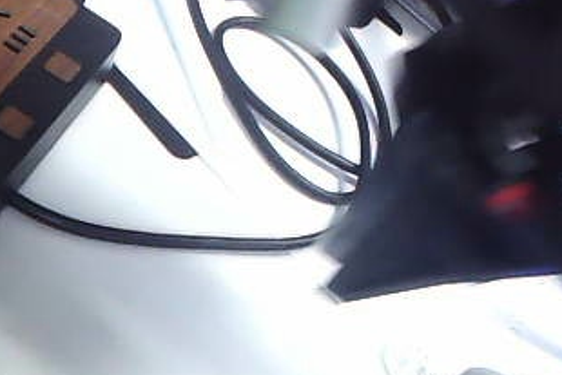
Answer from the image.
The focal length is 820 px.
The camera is 31.1 centimeters above the work surface.
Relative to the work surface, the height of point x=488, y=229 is 15.3 centimeters.
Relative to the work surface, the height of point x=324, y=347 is 0.0 centimeters.
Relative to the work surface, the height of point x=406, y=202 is 14.2 centimeters.
